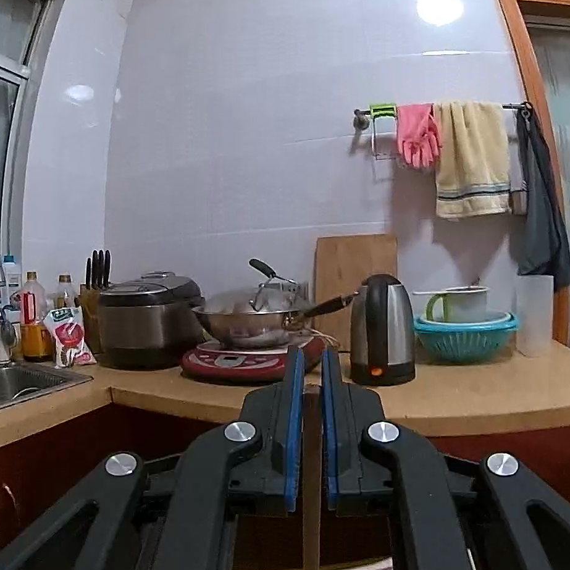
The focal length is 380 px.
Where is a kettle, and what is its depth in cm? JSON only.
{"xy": [382, 338], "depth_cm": 75.5}
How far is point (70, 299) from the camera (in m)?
1.005
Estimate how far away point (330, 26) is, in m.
1.229
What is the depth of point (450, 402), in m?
0.631
